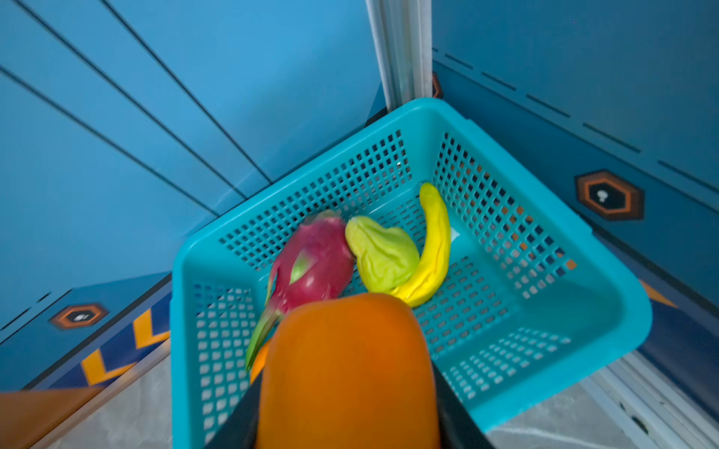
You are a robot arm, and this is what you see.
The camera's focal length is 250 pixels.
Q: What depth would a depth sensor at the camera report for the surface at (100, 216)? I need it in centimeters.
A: approximately 23.6cm
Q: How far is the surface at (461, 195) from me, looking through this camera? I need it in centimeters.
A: approximately 28.8cm
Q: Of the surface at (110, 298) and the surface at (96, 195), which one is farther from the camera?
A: the surface at (110, 298)
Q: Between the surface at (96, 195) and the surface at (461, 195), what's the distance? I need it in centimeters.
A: approximately 35.9cm
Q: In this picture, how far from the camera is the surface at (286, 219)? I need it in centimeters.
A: approximately 31.6cm
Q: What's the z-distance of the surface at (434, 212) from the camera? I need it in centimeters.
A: approximately 29.9cm
